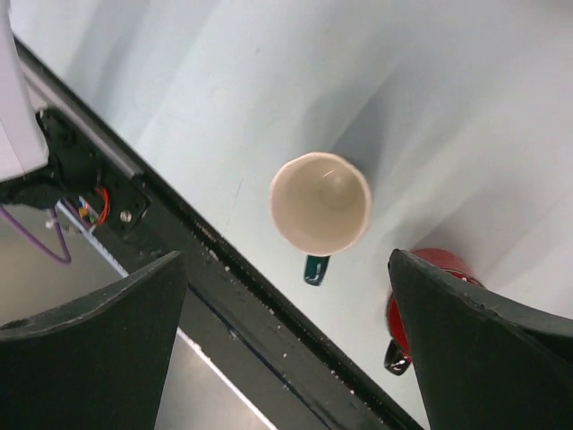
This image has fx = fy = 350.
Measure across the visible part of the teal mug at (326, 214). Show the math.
Actual size ≈ 8.1 cm
Endpoints: (296, 158), (345, 248)
Size in pixels = √((345 − 296)² + (248 − 158)²) = 102 px
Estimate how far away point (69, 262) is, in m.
0.517
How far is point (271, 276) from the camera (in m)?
0.420
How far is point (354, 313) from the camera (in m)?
0.395
